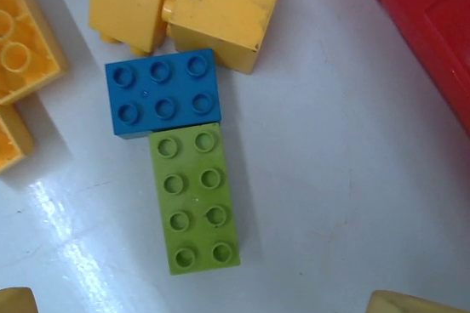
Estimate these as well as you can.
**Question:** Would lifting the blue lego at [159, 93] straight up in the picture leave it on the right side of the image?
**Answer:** no

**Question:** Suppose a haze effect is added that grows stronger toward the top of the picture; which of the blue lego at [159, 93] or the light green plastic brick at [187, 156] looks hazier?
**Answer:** the blue lego

